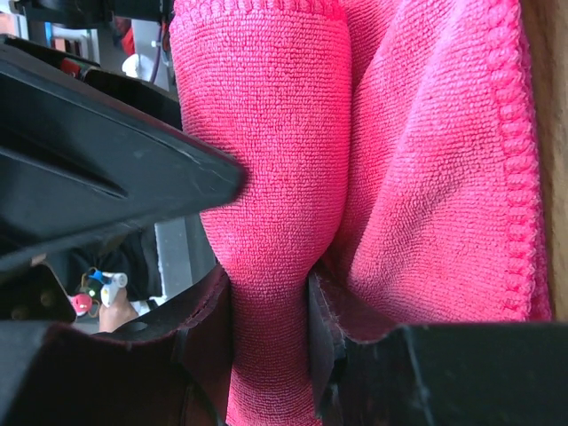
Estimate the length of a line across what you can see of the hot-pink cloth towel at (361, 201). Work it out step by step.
Actual size ≈ 9.1 cm
Edge pixels: (202, 216), (538, 185)
Apparent size = √((538 − 202)² + (216 − 185)²) = 337 px
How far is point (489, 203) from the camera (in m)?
0.084
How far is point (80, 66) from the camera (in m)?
0.149
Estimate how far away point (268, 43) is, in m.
0.093
